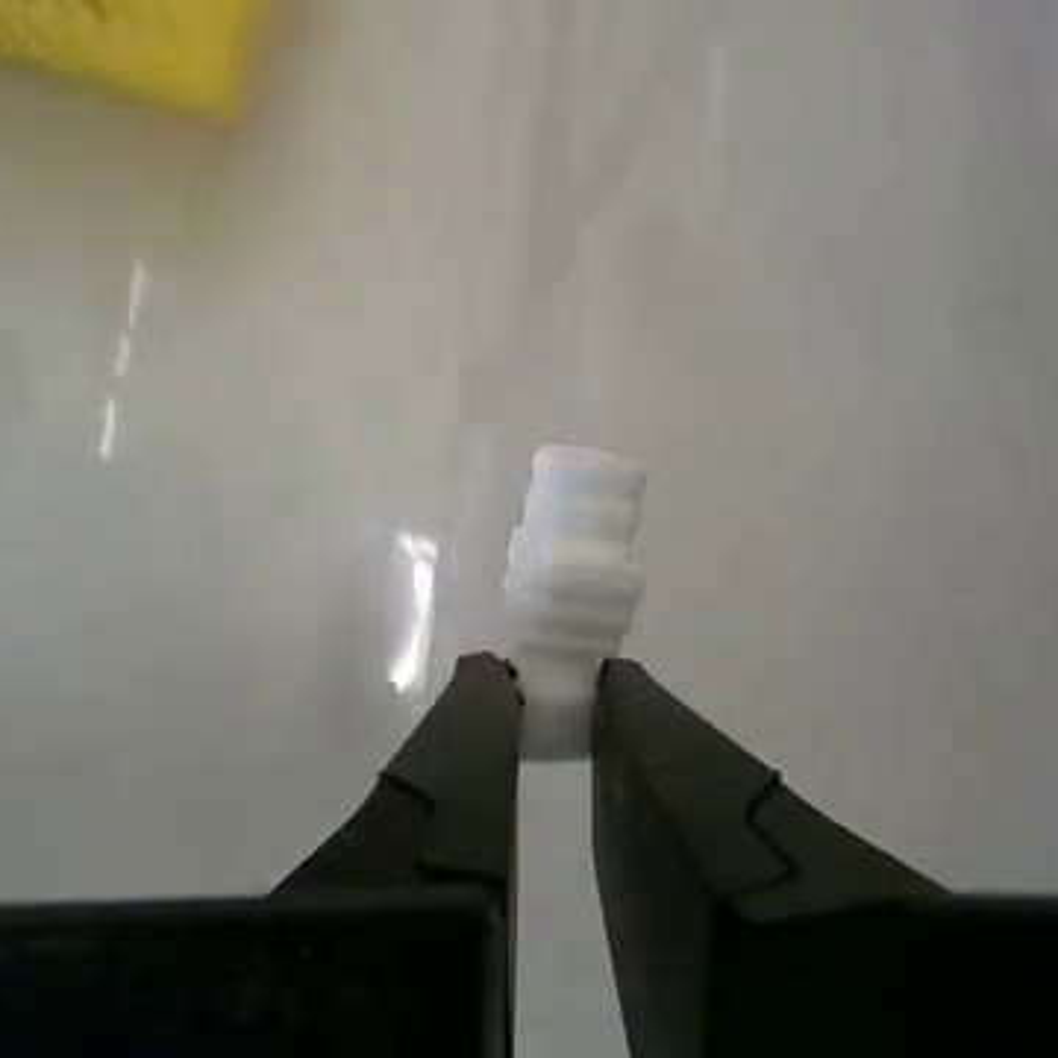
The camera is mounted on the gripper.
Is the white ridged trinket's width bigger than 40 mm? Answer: No
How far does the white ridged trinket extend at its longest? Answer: 34 mm
